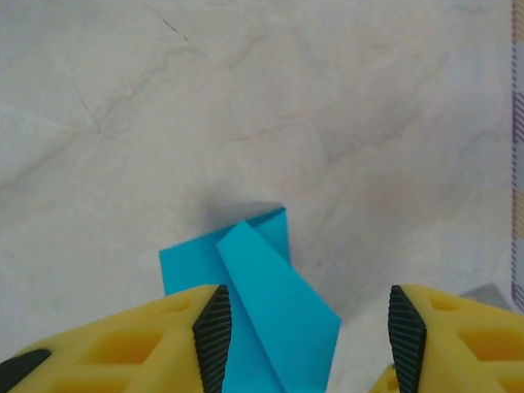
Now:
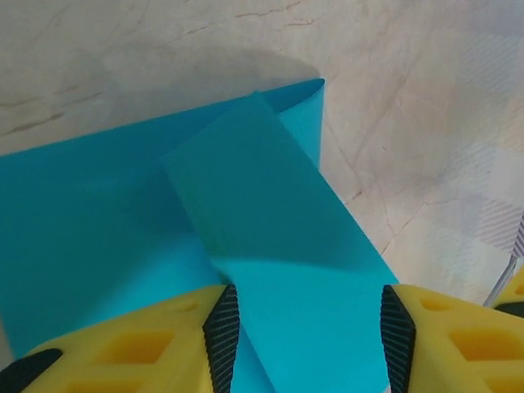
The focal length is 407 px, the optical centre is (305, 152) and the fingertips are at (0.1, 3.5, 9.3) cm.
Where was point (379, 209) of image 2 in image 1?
[335, 276]
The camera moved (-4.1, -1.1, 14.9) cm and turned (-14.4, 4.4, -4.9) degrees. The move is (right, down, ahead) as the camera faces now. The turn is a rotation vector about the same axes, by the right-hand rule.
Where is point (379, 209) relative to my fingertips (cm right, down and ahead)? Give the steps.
Match in image 1: (335, 276)
Lens distortion: small
Corrected for the turn = (335, 276) rotated by (14.4, -4.4, 4.9) degrees = (297, 171)
Parallax in x = 297 - 379 = -82 px
Pixels from centre = 297 - 305 = -8 px
Depth = (focal length × move right - pixels from centre × move ahead) / parallax = (407 × (-4.1) - (-8) × 14.9) / (-82) = (-1668.7 - (-119.2)) / (-82) = -1549.5 / (-82) = 18.9 cm
Right of the camera = (x - centre x) × depth / focal length = (379 - 305) × 18.9 / 407 = 3.4 cm
Down from the camera = (y - centre y) × depth / focal length = (209 - 152) × 18.9 / 407 = 2.6 cm
Offset = (right, down, depth) - fingertips = (3.4, 2.6, 18.9) - (0.1, 3.5, 9.3) = (3.3, -0.9, 9.6) cm
Between the fingers? no
